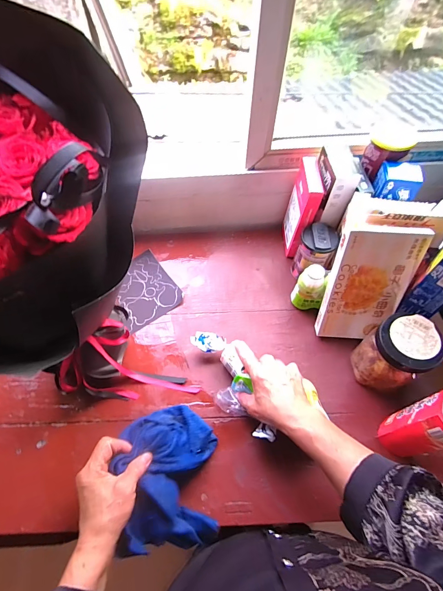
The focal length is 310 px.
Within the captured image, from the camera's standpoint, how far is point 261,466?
45.0cm

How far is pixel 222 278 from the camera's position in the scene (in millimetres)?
642

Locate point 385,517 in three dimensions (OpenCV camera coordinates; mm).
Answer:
(162, 220, 292)

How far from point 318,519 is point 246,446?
0.138m

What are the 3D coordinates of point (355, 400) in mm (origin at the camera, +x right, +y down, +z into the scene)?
(223, 178, 515)

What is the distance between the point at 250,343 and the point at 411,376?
9.96 inches

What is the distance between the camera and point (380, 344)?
0.449 metres

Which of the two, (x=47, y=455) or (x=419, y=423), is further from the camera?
(x=47, y=455)

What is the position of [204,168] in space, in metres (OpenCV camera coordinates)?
(-0.036, -0.251, 0.662)

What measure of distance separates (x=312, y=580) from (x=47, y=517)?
1.248 ft

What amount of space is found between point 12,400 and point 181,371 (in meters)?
0.286

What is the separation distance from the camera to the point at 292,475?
0.446m

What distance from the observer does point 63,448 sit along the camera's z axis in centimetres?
46.0

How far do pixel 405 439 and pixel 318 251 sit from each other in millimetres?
320

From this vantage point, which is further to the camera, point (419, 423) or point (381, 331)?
point (381, 331)

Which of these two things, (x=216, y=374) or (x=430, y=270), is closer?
(x=430, y=270)

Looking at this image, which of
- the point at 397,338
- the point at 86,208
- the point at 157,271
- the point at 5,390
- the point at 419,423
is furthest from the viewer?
the point at 157,271

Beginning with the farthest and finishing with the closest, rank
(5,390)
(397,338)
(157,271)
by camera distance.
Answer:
(157,271) > (5,390) > (397,338)

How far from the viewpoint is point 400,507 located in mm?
294

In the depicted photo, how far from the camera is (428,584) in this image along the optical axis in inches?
8.90

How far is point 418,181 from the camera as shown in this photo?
0.515m

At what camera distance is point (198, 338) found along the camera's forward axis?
0.532 metres

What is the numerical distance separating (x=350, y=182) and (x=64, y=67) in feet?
1.390
